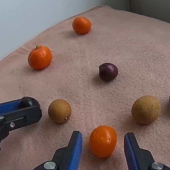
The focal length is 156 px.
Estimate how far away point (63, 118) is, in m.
0.151
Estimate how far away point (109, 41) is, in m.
0.250
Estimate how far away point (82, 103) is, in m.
0.177
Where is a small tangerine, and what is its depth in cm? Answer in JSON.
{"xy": [103, 141], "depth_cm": 12.3}
